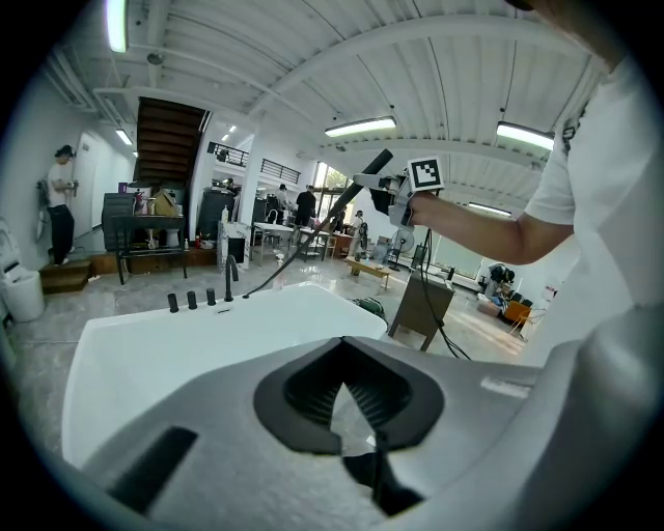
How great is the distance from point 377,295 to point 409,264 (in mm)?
3571

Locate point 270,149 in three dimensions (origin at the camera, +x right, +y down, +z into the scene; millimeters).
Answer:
(-3561, -6118, 7006)

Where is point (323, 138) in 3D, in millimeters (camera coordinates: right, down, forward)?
(-298, -2811, 2978)

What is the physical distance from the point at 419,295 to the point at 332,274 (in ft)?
7.587

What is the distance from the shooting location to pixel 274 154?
23.494 feet

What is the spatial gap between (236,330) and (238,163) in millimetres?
9262

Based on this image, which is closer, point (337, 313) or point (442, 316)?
point (337, 313)

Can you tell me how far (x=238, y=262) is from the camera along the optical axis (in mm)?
2404

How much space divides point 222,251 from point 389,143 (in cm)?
351.0

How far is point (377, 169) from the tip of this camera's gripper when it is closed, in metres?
0.354

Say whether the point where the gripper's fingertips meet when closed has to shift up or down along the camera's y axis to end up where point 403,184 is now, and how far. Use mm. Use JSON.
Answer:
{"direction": "up", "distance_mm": 214}

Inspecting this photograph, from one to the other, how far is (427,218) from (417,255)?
228.61 inches

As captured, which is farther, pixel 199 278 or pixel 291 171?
pixel 291 171

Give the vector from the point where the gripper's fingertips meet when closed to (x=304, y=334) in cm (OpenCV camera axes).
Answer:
(-26.4, 52.2, 107.4)

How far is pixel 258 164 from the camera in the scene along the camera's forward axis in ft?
8.204

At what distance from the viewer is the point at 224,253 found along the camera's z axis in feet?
7.165

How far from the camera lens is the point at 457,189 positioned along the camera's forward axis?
334.3 cm

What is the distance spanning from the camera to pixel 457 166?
252.1 centimetres

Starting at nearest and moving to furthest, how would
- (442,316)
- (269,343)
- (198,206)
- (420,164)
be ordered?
(420,164), (269,343), (442,316), (198,206)

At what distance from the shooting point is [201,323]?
642mm

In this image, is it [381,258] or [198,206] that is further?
[381,258]

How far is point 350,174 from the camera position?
181.91 inches

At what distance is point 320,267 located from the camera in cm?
390.6

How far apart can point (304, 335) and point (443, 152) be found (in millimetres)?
3305

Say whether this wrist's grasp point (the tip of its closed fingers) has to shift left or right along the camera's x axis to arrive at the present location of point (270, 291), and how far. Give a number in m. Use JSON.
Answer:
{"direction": "left", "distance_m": 0.460}

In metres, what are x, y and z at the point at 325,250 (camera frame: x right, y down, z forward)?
(-0.320, -0.366, 4.477)

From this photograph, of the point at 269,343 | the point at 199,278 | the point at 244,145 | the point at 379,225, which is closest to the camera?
the point at 269,343
